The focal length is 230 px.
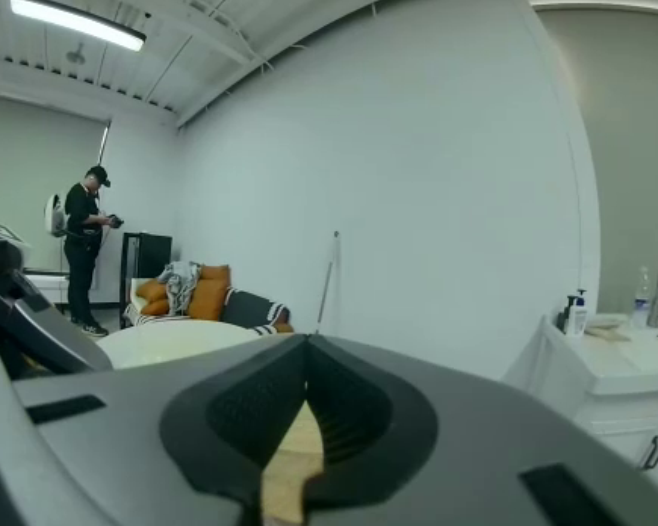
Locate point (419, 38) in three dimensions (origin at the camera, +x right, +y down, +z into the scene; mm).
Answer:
(547, -1239, 884)

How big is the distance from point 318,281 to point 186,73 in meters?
2.606

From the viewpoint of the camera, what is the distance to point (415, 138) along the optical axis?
98.1 centimetres

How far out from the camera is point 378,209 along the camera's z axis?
1.112 meters

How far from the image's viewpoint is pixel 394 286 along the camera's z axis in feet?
3.557

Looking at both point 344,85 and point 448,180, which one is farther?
point 344,85

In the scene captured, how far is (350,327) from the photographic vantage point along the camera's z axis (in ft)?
4.006

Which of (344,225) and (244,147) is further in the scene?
(244,147)

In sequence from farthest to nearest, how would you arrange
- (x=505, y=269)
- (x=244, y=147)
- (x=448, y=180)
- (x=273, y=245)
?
(x=244, y=147)
(x=273, y=245)
(x=448, y=180)
(x=505, y=269)

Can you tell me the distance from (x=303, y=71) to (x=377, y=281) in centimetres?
160.4

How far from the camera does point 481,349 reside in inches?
34.15

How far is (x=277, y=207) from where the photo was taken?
4.964ft

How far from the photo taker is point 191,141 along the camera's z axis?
8.065 ft

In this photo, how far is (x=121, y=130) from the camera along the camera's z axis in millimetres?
1979

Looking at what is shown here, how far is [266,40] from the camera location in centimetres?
135.8

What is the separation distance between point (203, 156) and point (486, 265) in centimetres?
276.7

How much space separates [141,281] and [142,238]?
20.82 inches

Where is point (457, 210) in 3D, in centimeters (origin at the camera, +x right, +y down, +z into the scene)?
(55.8, -21.1, 90.7)

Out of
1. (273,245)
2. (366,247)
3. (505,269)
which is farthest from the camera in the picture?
(273,245)

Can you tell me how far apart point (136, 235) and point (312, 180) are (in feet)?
6.552

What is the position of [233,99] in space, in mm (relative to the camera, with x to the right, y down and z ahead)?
(-995, -1696, 1895)

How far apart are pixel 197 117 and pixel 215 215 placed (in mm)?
1682

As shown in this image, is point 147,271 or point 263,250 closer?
point 263,250
